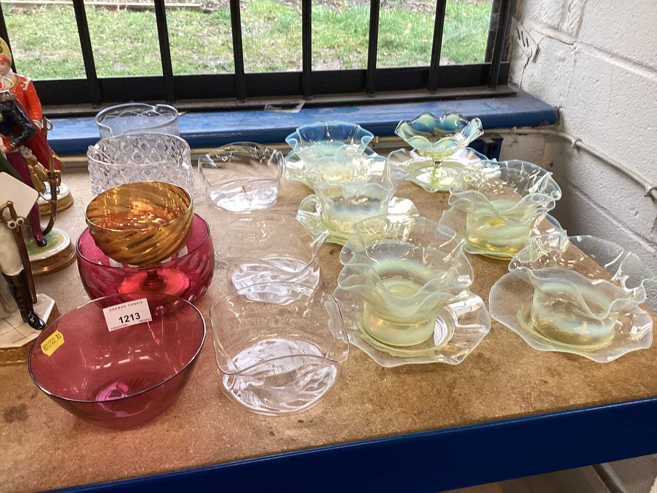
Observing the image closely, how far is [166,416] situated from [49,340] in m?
0.17

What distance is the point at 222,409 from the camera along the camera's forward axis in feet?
2.09

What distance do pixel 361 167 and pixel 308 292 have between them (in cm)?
44

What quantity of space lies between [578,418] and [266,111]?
123 cm

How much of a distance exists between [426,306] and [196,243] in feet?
1.22

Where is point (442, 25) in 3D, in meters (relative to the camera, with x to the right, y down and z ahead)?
(0.34, -0.67, 1.65)

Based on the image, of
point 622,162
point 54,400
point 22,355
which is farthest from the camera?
point 622,162

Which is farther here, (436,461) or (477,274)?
(477,274)

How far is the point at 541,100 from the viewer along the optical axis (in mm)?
1662

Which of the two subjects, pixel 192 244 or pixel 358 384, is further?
pixel 192 244

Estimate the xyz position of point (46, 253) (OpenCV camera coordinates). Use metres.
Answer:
(-0.45, 0.01, 0.87)

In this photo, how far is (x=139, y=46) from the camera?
62.4 inches

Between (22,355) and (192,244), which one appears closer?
(22,355)

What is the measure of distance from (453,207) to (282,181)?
38 centimetres

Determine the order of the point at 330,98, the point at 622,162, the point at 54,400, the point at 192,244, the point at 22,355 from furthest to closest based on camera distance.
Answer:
the point at 330,98 > the point at 622,162 > the point at 192,244 > the point at 22,355 > the point at 54,400

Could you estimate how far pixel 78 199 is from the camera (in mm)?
1107

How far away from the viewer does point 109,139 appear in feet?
3.42

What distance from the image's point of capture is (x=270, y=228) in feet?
3.11

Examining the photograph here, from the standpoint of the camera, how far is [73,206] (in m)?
1.08

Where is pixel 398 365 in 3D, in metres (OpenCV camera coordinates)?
(0.09, 0.15, 0.70)

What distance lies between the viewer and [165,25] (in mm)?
1524

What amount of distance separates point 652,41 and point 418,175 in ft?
1.92

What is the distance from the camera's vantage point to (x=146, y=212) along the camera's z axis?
0.83 m
